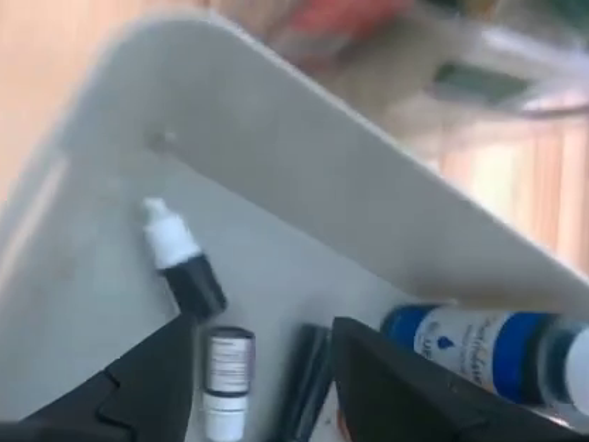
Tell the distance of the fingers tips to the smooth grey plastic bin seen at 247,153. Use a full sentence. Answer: The straight-line distance between the gripper tips and the smooth grey plastic bin seen at 247,153 is 2.7 in.
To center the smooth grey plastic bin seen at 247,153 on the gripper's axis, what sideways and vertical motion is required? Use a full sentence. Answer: In the gripper's own frame, pointing the fingers straight at the smooth grey plastic bin seen at 247,153 calls for a shift of 0.2 in left and 1.3 in up.
